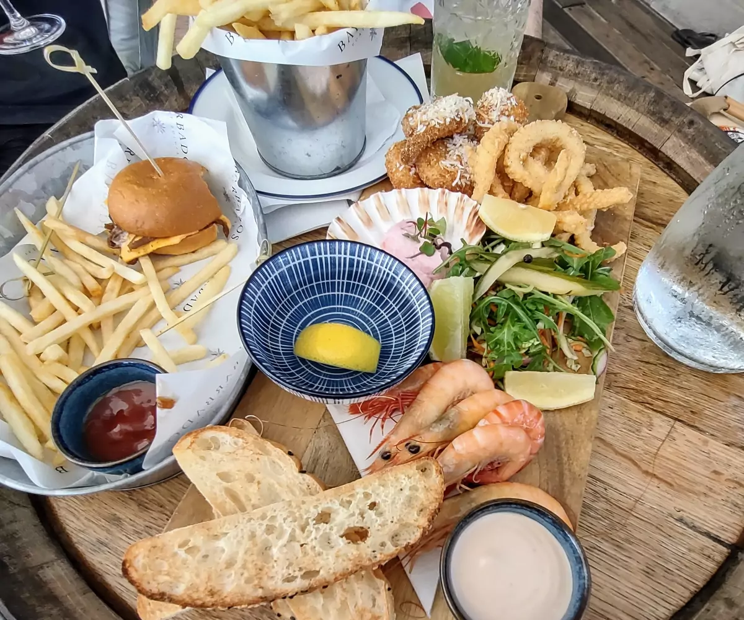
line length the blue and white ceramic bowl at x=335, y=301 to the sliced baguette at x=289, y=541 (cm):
17.8
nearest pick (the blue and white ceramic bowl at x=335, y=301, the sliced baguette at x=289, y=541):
sliced baguette
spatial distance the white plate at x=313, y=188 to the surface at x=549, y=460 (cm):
27.1
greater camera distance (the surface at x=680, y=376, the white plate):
white plate
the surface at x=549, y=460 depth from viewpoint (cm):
46.5
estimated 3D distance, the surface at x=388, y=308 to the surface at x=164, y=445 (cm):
16.9
